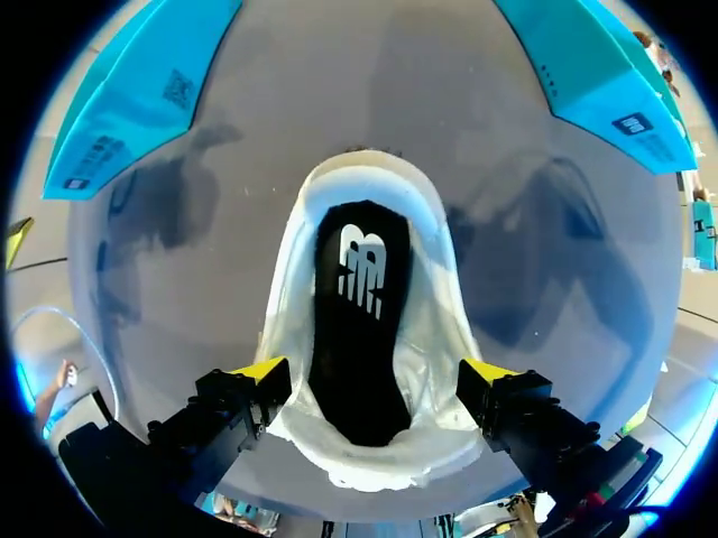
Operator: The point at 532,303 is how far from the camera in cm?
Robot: 19.6
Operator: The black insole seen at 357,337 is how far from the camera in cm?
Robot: 15.2
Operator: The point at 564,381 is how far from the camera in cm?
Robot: 21.3
